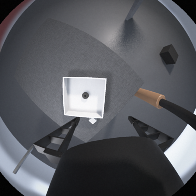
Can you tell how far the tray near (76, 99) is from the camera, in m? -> 0.360 m.
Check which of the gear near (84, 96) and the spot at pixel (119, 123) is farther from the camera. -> The spot at pixel (119, 123).
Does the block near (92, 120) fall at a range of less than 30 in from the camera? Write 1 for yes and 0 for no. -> 1
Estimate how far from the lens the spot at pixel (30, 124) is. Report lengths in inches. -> 58.4 in.
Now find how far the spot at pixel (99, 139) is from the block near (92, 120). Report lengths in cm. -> 144.0 cm.
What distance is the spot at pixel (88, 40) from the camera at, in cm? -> 29.0 cm.
